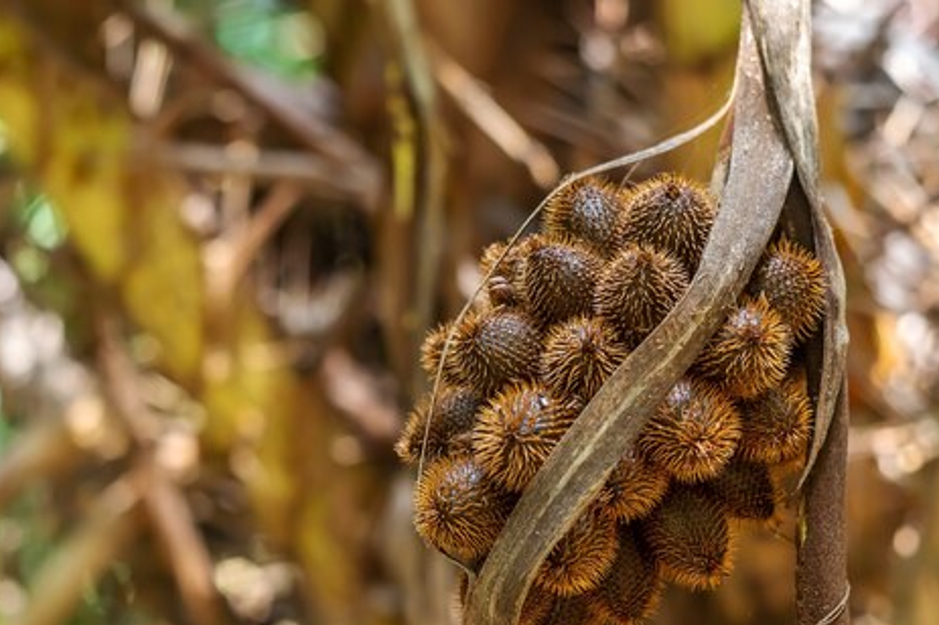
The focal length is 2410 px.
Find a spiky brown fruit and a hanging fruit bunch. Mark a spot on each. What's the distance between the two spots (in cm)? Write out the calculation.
Spiky brown fruit: pixel (459, 508), depth ~ 110.1 cm
Hanging fruit bunch: pixel (566, 366), depth ~ 110.6 cm
Gap in the image plane ~ 8.2 cm
Depth gap = 110.6 - 110.1 = 0.5 cm
Distance = sqrt(gap in the image plane**2 + depth gap**2) = sqrt(8.2**2 + 0.5**2) = 8.2 cm
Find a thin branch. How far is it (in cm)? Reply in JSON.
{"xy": [568, 488], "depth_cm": 105.7}
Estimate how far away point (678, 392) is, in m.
1.098
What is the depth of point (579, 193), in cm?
118.3
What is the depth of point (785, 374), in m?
1.123
